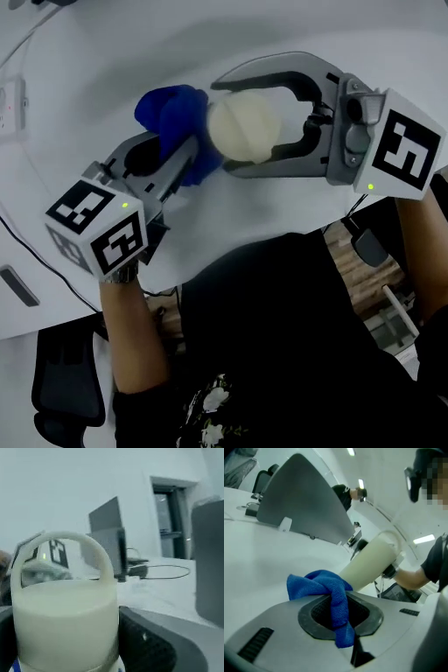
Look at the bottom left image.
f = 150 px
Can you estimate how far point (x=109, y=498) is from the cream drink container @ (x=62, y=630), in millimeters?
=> Somewhere around 1835 millimeters.
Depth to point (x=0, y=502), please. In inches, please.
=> About 46.9 inches.
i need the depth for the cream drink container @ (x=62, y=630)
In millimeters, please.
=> Roughly 62 millimeters from the viewpoint.
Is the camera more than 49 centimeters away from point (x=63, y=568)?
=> No
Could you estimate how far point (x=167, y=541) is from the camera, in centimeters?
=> Estimated at 268.8 centimeters.
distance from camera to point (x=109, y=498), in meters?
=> 1.726 meters from the camera.
